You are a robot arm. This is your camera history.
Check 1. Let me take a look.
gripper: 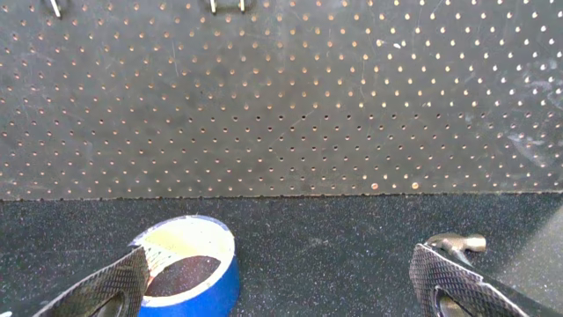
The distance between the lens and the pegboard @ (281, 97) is 0.314 m.
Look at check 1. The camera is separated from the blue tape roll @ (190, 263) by 0.278 m.
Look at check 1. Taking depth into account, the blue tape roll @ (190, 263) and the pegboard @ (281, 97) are 0.194 m apart.
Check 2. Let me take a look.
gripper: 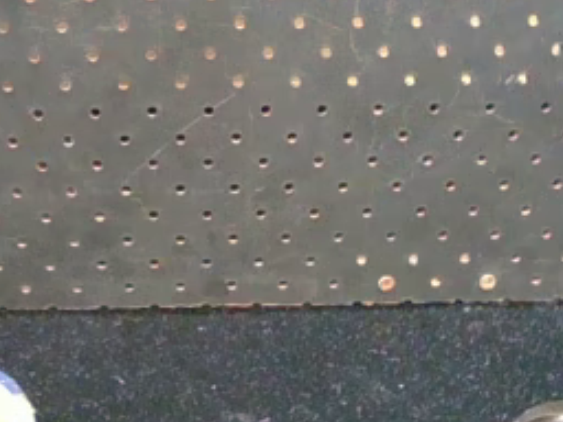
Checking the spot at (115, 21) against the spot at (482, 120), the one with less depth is the spot at (115, 21).
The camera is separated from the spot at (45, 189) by 0.324 m.
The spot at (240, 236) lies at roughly 0.350 m from the camera.
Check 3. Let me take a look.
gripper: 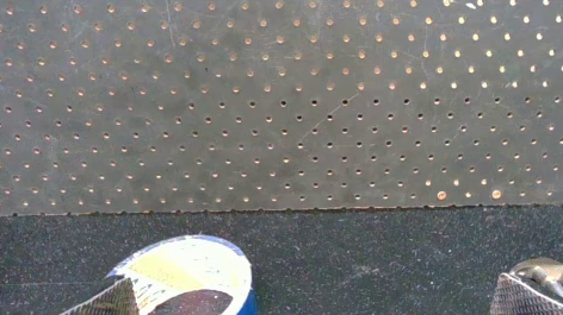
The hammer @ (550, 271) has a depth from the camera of 0.258 m.
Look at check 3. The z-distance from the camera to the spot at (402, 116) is 0.320 m.
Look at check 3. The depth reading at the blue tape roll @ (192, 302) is 0.282 m.
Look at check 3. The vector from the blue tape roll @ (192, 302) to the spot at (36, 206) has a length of 0.203 m.
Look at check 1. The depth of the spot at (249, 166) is 0.348 m.
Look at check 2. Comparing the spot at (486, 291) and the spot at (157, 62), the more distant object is the spot at (486, 291).
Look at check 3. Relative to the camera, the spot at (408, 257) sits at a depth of 0.300 m.
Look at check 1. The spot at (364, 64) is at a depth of 0.299 m.
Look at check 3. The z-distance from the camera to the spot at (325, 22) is 0.296 m.
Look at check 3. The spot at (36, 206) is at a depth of 0.384 m.
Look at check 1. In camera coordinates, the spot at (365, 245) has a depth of 0.291 m.
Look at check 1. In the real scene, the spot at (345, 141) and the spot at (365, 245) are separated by 0.117 m, point to point.
